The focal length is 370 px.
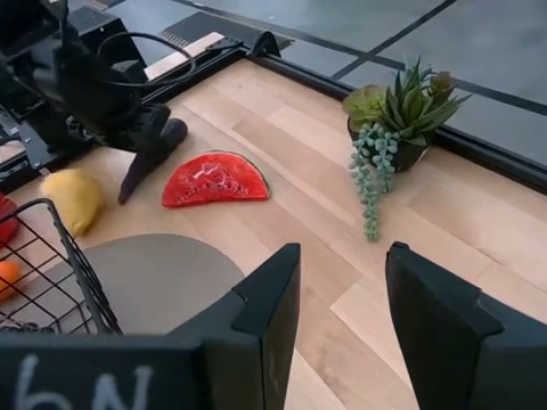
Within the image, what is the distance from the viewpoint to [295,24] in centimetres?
298.9

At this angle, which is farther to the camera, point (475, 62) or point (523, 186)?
point (475, 62)

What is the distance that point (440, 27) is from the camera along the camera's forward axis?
2370mm

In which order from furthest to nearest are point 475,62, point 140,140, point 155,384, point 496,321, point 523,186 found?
point 475,62 > point 140,140 > point 523,186 > point 496,321 > point 155,384

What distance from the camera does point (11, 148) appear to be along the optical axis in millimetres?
765

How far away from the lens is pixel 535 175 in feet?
1.21

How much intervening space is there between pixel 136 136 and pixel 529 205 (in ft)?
1.61

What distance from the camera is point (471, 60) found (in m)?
2.02

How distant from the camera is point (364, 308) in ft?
1.13

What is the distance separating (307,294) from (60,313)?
293 millimetres

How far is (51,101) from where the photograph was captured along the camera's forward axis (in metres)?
0.46

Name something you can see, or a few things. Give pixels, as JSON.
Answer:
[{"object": "purple eggplant", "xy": [149, 154]}]

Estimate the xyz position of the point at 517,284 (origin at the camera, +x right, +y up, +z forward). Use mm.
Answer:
(225, -73, 314)

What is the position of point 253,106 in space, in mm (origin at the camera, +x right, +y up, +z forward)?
(-33, 172, 643)

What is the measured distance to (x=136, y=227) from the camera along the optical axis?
20.31 inches

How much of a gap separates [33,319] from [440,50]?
7.989 feet

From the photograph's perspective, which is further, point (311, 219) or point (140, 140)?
point (140, 140)

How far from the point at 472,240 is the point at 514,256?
0.04 meters
